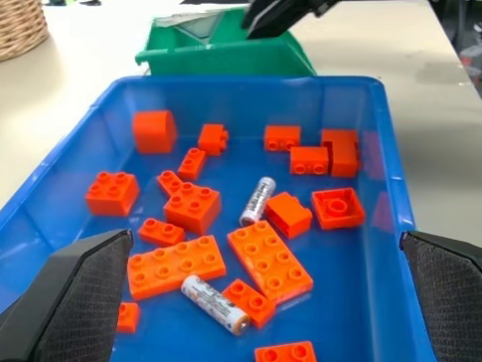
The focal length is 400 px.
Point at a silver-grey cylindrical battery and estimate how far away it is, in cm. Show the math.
Location: (227, 313)
Opposite edges: (184, 281), (246, 328)
Span in the image = √((246 − 184)² + (328 − 281)²) = 78 px
Actual span ≈ 4.7 cm
Distance from the camera = focal length × actual span ÷ span in the image = 400 × 4.7 ÷ 78 = 24.1 cm
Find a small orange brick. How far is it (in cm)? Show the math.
Location: (129, 310)
Opposite edges: (127, 332), (130, 302)
Span in the image = √((130 − 127)² + (332 − 302)²) = 30 px
Actual span ≈ 1.7 cm
Distance from the camera = focal length × actual span ÷ span in the image = 400 × 1.7 ÷ 30 = 22.7 cm
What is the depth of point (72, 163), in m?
0.28
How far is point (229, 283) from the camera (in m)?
0.25
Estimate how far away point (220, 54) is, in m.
0.34
